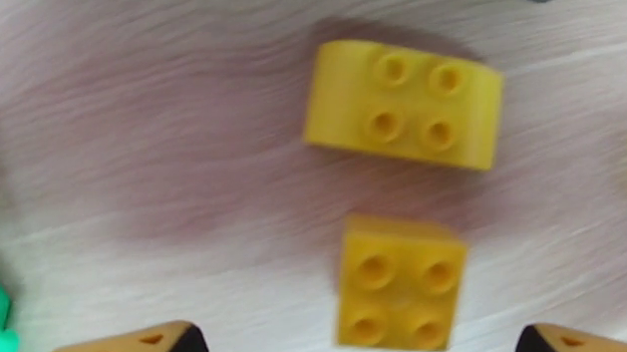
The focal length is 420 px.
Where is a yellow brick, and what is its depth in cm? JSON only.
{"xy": [403, 103], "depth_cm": 12.1}
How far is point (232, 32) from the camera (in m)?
0.140
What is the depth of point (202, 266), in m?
0.138
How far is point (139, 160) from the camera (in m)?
0.138
